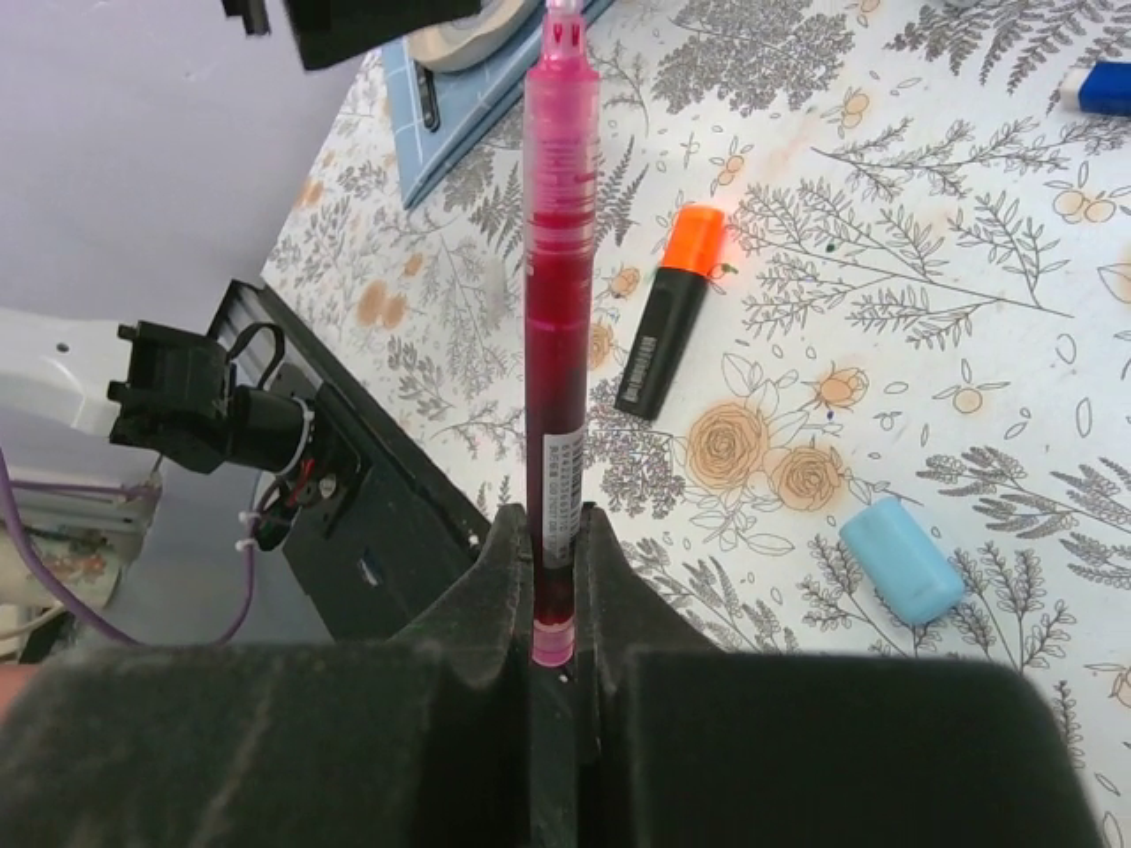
**Question:** Is the light blue cap at x=912, y=575 lost if only the left half of the frame is kept?
[A] yes [B] no
**Answer:** [A] yes

**Question:** Would a gripper moving from the thin magenta pen at x=559, y=122 to the light blue cap at x=912, y=575 need to go leftward in the frame?
[A] yes [B] no
**Answer:** [B] no

**Question:** If a function returns true when its first argument is nearer the camera, does `check(the orange cap at x=697, y=234, the thin magenta pen at x=559, y=122)` return true?
[A] yes [B] no
**Answer:** [B] no

